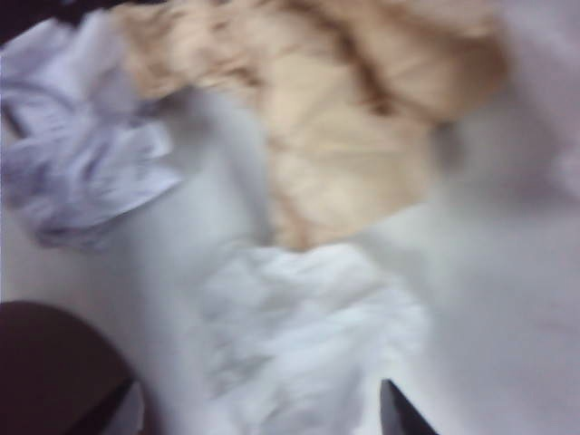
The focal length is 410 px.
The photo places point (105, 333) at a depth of 0.17 m.
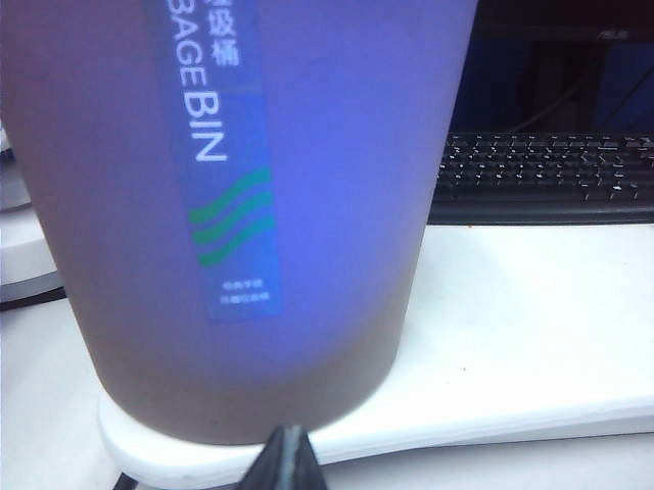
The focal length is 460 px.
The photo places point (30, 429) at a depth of 0.26 m.
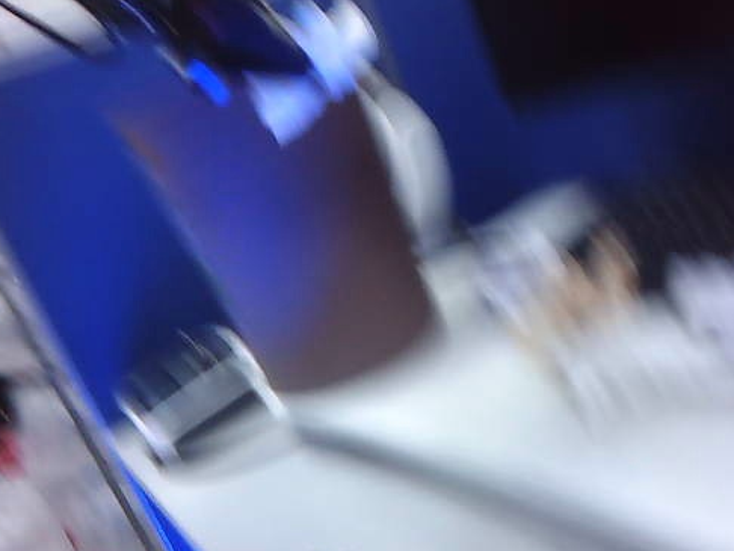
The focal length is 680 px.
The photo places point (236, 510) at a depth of 0.56 m.
